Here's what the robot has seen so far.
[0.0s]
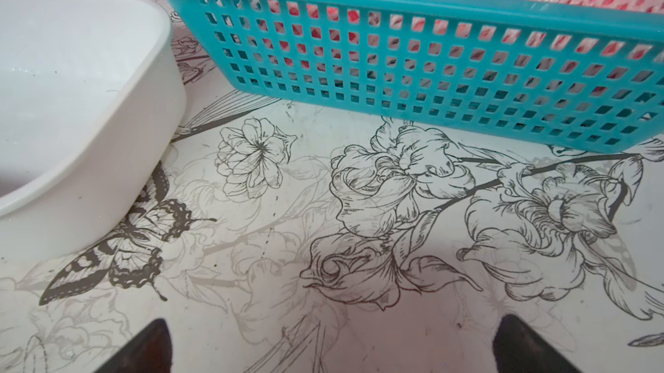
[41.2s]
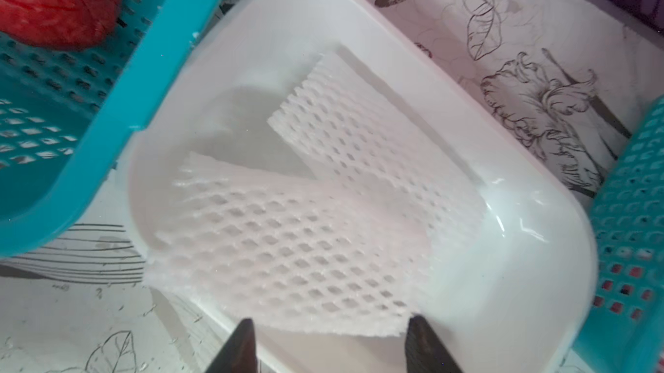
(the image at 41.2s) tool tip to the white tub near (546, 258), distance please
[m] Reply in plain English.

The straight-line distance between the gripper tips and the white tub near (546, 258) is 0.167m.

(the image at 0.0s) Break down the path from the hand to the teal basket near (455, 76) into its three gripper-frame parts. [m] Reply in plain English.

The fingertips will meet the teal basket near (455, 76) after a gripper-frame move of 0.067m to the right, 0.040m up and 0.119m forward.

